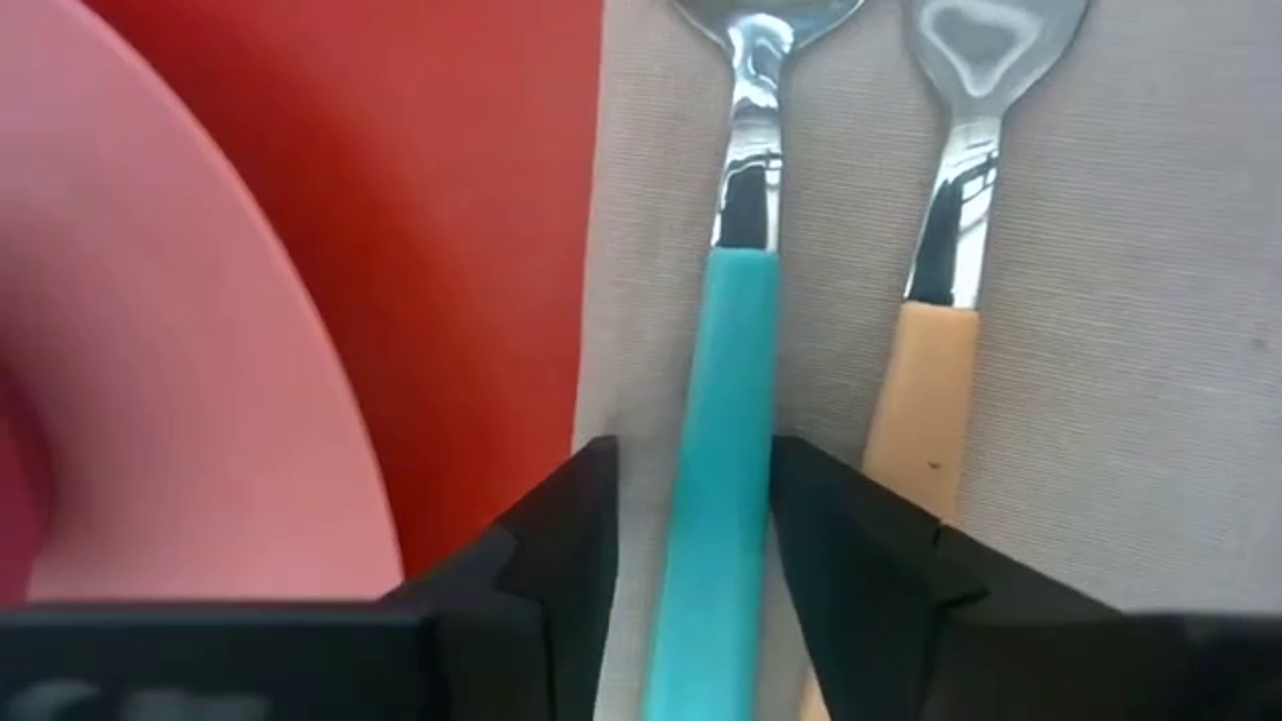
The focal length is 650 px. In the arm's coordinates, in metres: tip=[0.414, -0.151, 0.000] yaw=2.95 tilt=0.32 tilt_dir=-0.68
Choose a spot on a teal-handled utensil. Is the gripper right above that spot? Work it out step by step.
Teal-handled utensil: pixel (730, 361)
Spot straight below the gripper: (703, 467)
Gap right in the image ≈ 0.005 m
Gap up in the image ≈ 0.020 m
Image right, in the arm's axes = (cos(yaw), sin(yaw)) = (cos(2.95), sin(2.95)) = (-0.982, 0.190)
Image up, in the arm's axes = (-sin(yaw), cos(yaw)) = (-0.190, -0.982)
Move = gap right × image right + gap up × image up = 0.005 × (-0.982, 0.190) + 0.020 × (-0.190, -0.982) = (-0.009, -0.019) m
Goal = tip + move = (0.414, -0.151) + (-0.009, -0.019) = (0.405, -0.170) m
Length of the move = √((-0.009)² + (-0.019)²) = 0.021 m
Lined up (within 0.02 m)? 0.021 ≥ 0.02, so no
